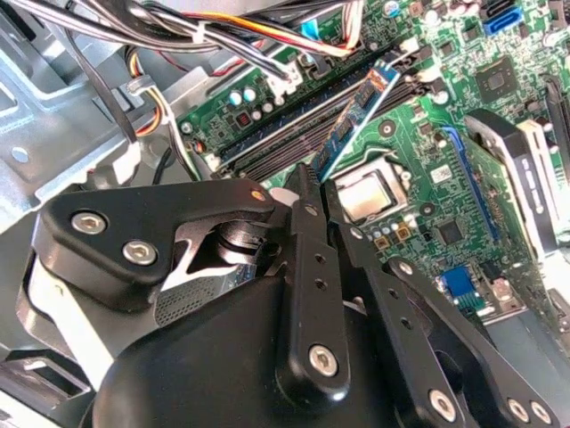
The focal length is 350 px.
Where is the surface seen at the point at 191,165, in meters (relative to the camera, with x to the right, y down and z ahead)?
(-0.068, -0.033, 0.258)

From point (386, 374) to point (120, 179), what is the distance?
0.160 meters

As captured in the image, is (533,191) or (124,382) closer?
(124,382)

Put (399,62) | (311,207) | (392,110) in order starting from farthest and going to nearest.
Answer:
(392,110) → (399,62) → (311,207)

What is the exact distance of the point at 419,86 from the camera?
0.696 feet

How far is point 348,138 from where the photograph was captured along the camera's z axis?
6.06 inches

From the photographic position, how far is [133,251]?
0.243 feet

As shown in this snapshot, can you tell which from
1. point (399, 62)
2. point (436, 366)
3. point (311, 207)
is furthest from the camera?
point (399, 62)

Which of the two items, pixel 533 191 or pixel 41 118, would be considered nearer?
pixel 41 118

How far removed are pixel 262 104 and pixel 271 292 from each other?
6.74 inches

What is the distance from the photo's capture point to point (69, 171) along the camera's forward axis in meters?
0.143

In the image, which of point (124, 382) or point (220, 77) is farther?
point (220, 77)

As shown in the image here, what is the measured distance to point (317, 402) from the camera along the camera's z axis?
0.061 meters

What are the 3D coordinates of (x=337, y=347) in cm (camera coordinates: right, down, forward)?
(1.1, 2.7, 7.0)

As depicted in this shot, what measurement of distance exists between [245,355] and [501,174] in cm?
17.1

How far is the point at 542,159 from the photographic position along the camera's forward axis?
9.10 inches

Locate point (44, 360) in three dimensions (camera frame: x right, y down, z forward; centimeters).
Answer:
(-11.5, 7.1, 16.7)

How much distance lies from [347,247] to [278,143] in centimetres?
14.4

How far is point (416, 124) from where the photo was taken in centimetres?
23.9

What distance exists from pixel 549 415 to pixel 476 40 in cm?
20.6

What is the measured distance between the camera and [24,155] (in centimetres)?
13.5

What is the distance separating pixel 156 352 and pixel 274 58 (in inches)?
8.02

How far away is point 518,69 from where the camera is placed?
21.7 centimetres
